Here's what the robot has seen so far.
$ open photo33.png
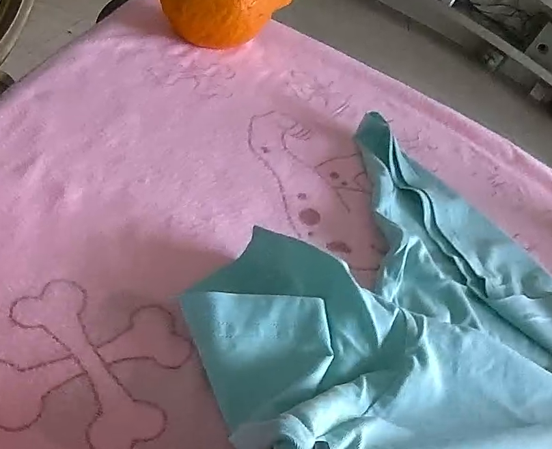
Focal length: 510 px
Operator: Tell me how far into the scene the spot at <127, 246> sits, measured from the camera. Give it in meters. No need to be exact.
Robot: 0.25 m.
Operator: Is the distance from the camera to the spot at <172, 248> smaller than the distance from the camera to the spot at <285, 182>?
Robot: Yes.
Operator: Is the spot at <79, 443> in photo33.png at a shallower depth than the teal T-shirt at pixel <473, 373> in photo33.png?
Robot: Yes.
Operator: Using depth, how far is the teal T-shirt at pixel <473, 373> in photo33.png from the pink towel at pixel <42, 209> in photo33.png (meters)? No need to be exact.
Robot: 0.23 m.
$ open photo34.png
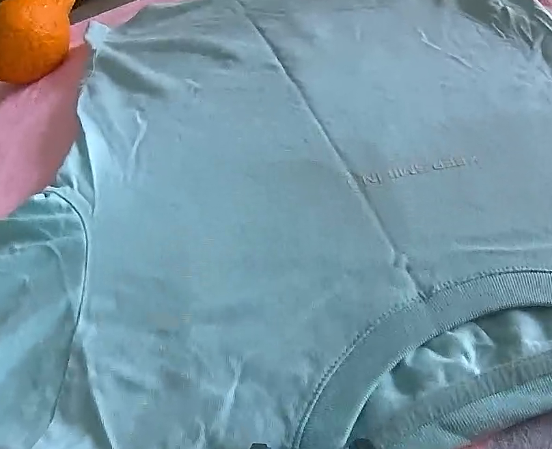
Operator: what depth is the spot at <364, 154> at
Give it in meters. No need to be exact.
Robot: 0.25 m.
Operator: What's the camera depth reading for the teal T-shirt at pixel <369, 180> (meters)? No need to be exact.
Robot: 0.23 m.
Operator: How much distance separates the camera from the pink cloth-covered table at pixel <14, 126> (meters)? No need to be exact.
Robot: 0.40 m.
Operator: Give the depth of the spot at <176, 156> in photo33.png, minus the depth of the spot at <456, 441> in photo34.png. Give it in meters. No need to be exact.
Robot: 0.16 m.
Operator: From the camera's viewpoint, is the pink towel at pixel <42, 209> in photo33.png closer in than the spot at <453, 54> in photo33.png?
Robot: Yes.
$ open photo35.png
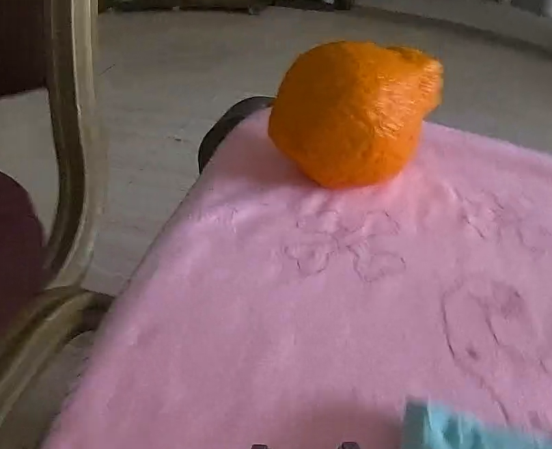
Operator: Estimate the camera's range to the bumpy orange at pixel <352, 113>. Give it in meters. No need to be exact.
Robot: 0.28 m.
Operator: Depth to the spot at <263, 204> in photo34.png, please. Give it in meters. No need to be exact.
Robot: 0.24 m.
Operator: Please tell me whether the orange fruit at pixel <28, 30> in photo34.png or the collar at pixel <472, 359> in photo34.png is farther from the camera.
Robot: The orange fruit.
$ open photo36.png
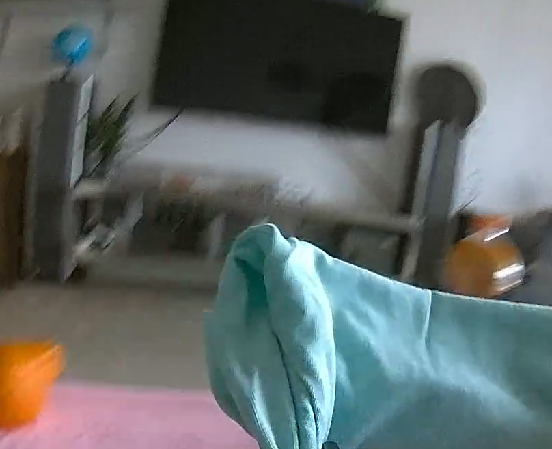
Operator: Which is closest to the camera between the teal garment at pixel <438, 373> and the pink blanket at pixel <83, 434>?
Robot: The teal garment.
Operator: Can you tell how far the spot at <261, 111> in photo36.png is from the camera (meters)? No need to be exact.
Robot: 2.34 m.
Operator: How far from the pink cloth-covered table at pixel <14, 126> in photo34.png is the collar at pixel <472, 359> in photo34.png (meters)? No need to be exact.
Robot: 0.40 m.
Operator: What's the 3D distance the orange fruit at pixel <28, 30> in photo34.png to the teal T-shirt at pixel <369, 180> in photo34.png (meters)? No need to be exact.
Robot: 0.37 m.
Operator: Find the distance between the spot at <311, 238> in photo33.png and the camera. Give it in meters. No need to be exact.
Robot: 0.30 m.
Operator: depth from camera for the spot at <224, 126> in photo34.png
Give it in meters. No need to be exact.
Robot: 0.29 m.
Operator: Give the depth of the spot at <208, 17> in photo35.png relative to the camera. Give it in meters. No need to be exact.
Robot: 1.89 m.
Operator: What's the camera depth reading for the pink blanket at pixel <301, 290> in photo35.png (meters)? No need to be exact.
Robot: 0.26 m.
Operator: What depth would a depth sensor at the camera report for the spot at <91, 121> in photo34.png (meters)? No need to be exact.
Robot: 0.33 m.
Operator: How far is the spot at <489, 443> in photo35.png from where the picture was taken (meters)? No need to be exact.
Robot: 0.18 m.
